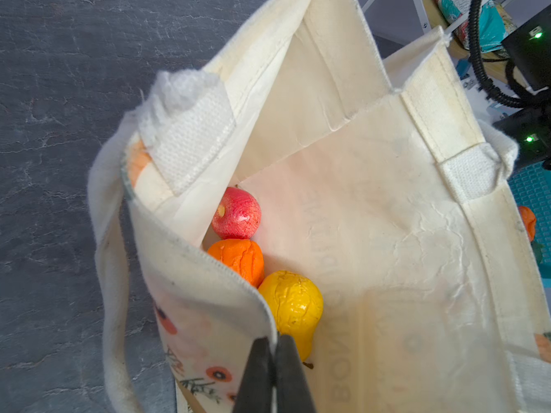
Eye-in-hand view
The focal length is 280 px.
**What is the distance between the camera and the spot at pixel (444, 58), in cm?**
~16.3 cm

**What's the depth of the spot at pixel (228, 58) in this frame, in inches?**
~3.9 in

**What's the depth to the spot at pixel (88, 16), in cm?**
~36.6 cm

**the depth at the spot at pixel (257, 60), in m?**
~0.113 m

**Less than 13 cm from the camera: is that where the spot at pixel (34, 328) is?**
no

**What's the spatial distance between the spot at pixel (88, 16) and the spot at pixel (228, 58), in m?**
~0.409 m

